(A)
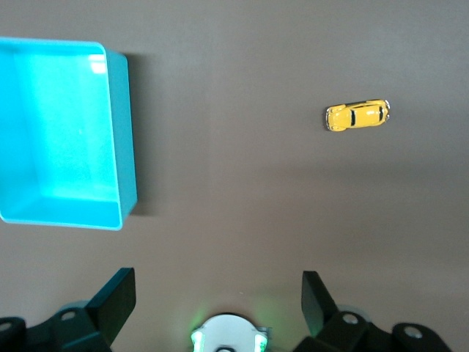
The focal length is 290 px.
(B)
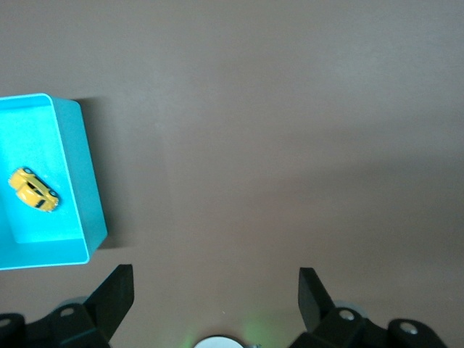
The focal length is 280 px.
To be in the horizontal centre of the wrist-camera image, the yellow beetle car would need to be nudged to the right.
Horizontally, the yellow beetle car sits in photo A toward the right.
